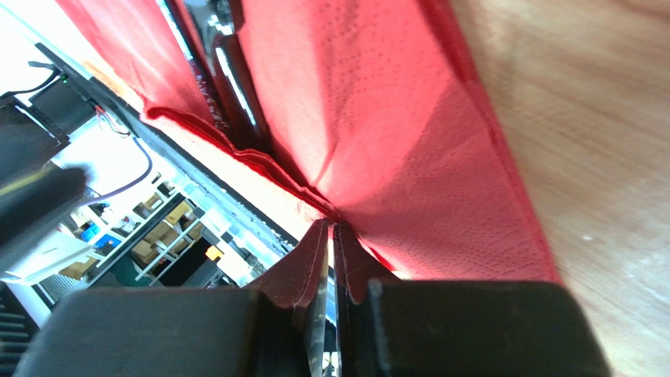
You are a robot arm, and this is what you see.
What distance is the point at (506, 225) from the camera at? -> 73 mm.
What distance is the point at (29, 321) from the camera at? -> 3701 mm.
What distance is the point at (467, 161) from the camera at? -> 65 mm.
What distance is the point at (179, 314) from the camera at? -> 33 mm.
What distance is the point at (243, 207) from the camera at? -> 343 mm.
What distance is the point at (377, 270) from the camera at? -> 88 mm.
